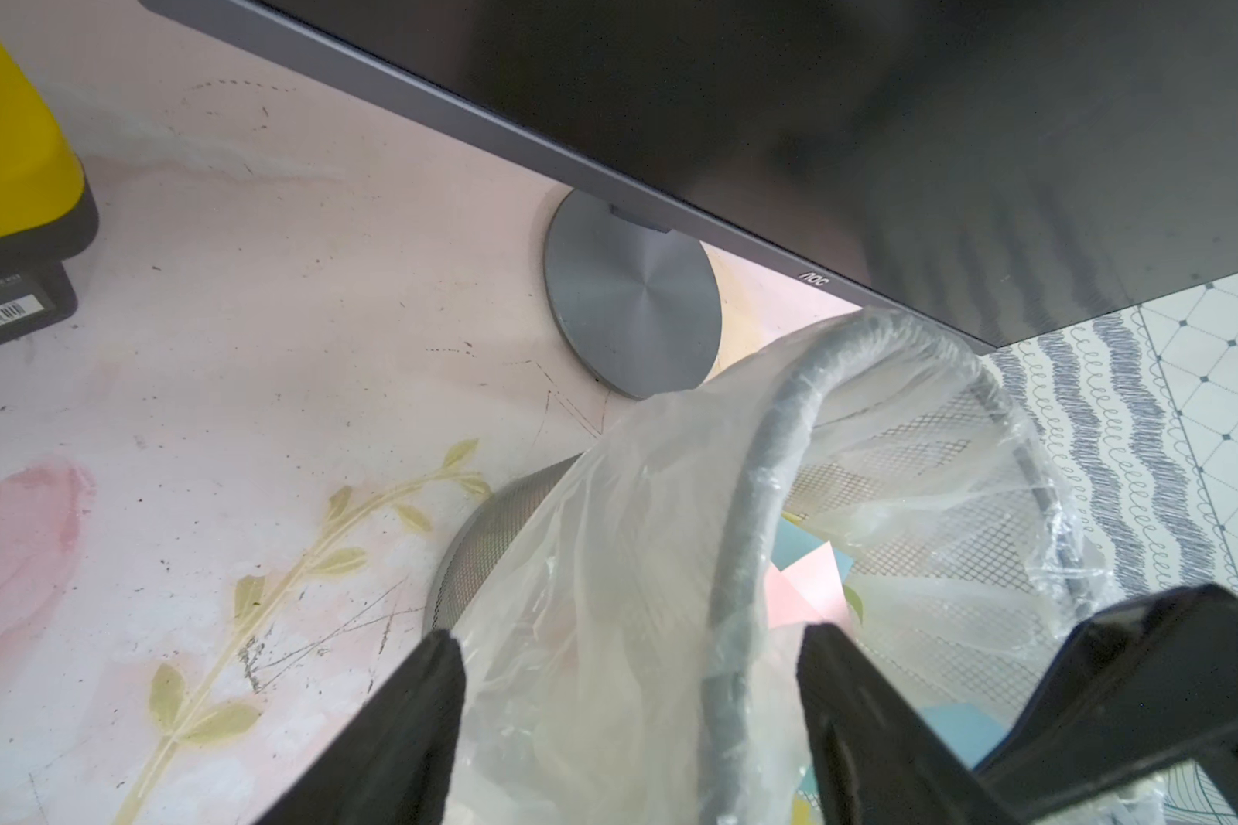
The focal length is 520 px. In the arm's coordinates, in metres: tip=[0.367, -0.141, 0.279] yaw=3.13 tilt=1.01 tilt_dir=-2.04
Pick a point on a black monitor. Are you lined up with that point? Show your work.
Black monitor: at (1010, 120)
Where the gripper would land if lowered vertically: (481, 631)
Gap right in the image ≈ 0.157 m
Gap up in the image ≈ 0.176 m
Image right, in the arm's axes = (cos(yaw), sin(yaw)) = (cos(3.13), sin(3.13)) = (-1.000, 0.012)
Image up, in the arm's axes = (-sin(yaw), cos(yaw)) = (-0.012, -1.000)
Move = gap right × image right + gap up × image up = 0.157 × (-1.000, 0.012) + 0.176 × (-0.012, -1.000) = (-0.159, -0.174) m
New position = tip + move = (0.367, -0.141) + (-0.159, -0.174) = (0.208, -0.315) m
Distance to move = √((-0.159)² + (-0.174)²) = 0.236 m
Lined up (within 0.02 m)? 0.236 ≥ 0.02, so no
